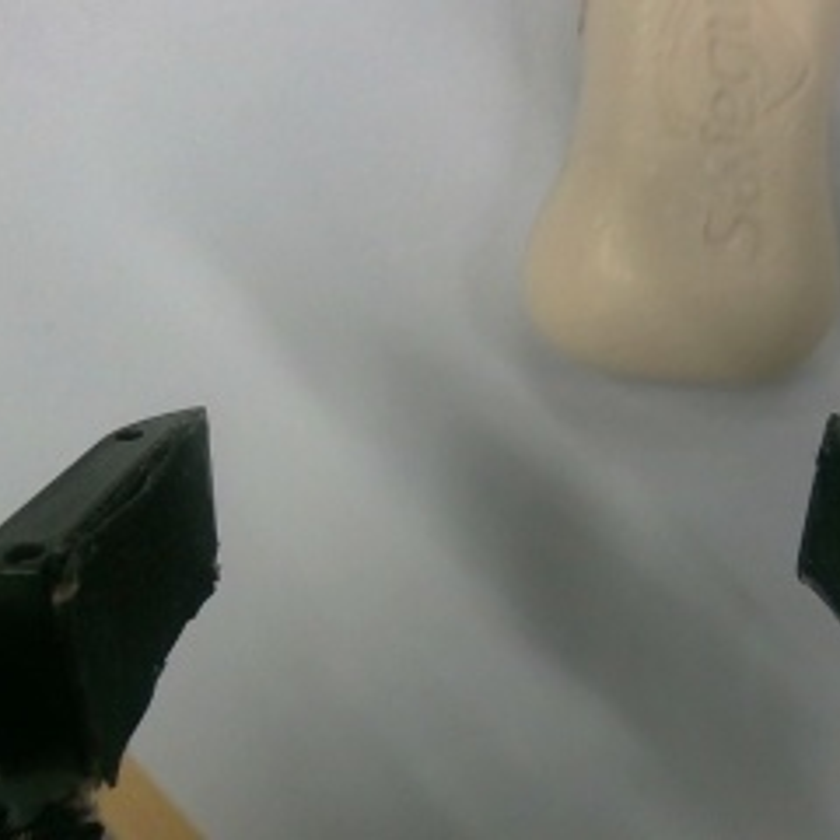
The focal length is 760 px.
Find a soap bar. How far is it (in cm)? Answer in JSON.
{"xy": [684, 264], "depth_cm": 11.4}
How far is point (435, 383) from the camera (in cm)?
15.1
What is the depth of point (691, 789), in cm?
15.1
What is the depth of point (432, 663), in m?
0.154
